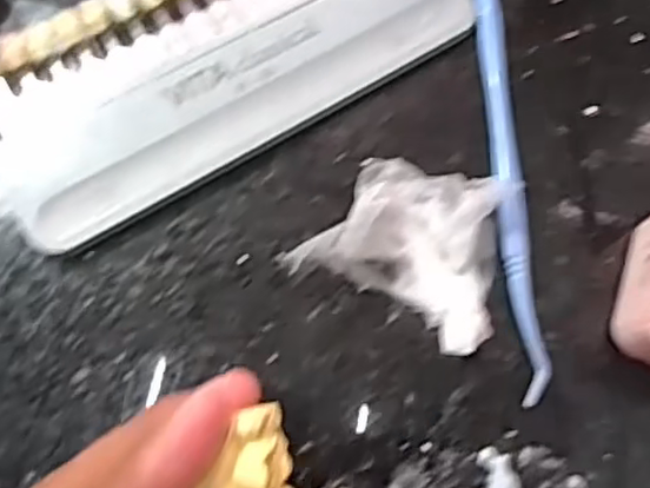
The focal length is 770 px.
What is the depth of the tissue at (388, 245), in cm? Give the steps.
Edge pixels: (278, 262), (496, 262)
Actual span ≈ 6.0 cm
Span in the image = 496 − 278 = 218 px
Depth = focal length × actual span ÷ span in the image = 770 × 6.0 ÷ 218 = 21.2 cm
